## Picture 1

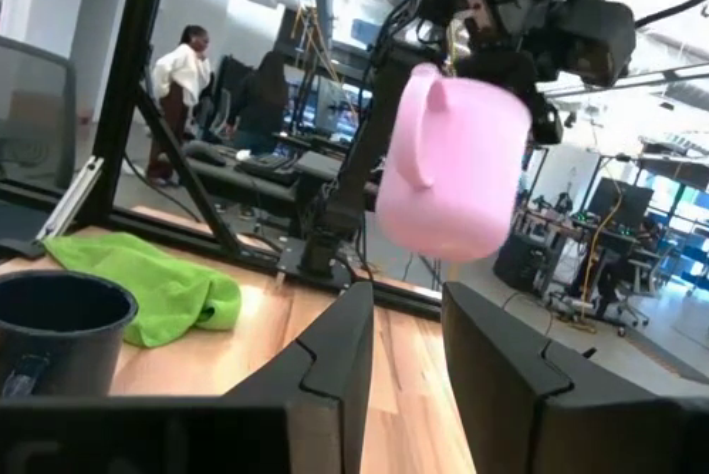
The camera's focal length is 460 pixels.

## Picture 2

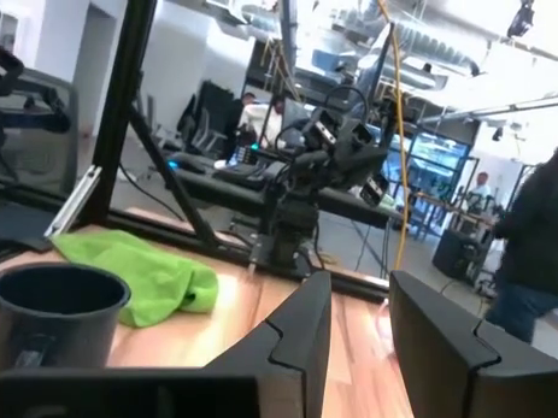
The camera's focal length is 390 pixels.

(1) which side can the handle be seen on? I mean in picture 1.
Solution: Left
